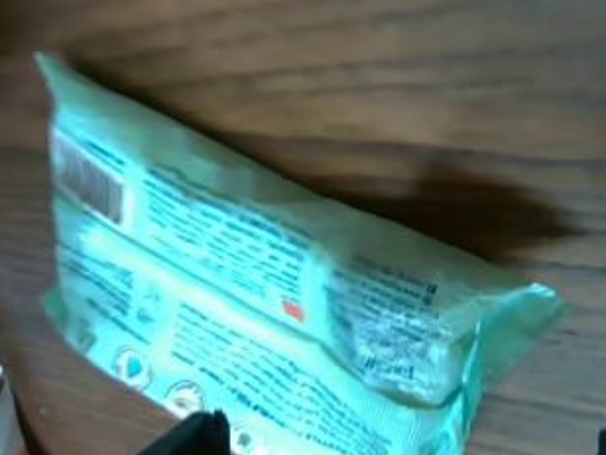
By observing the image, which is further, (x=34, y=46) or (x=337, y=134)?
(x=34, y=46)

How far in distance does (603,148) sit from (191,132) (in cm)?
9.0

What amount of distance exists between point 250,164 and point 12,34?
0.258ft

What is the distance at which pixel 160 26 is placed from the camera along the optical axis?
0.495 feet

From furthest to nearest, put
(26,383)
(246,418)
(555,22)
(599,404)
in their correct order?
(26,383)
(246,418)
(599,404)
(555,22)

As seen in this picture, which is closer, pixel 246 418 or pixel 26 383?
pixel 246 418

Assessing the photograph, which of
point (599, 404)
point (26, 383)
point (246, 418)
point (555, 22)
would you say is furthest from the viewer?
point (26, 383)

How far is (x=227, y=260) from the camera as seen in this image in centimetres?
14.1

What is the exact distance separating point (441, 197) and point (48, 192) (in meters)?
0.122

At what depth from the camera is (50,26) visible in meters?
0.169

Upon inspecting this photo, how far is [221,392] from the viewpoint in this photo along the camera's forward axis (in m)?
0.160

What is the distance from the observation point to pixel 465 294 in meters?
0.115

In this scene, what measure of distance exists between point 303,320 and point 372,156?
3.7 cm

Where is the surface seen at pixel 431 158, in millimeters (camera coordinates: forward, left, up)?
(129, -27, 14)

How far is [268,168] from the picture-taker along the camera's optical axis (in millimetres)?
152

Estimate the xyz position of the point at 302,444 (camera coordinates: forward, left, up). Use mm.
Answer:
(151, 0, -50)

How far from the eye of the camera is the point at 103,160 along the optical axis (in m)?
0.150

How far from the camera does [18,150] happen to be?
0.197m

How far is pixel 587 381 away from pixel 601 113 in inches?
2.39

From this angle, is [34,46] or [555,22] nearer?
[555,22]

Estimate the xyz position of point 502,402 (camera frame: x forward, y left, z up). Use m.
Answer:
(0.147, -0.047, -0.042)

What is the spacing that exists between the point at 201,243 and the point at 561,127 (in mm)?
78

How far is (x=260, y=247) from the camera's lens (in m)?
0.133
